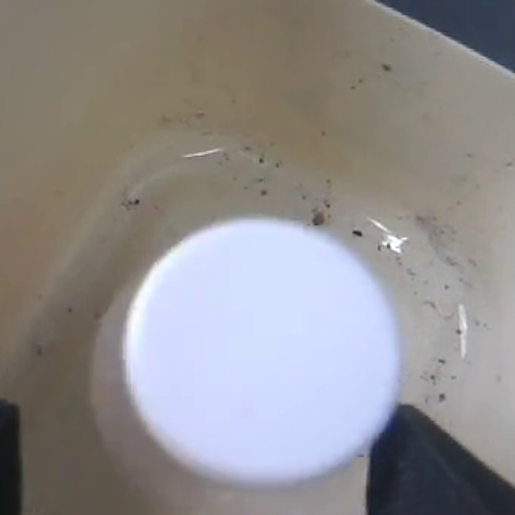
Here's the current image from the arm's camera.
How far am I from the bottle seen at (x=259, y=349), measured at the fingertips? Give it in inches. about 1.0 in
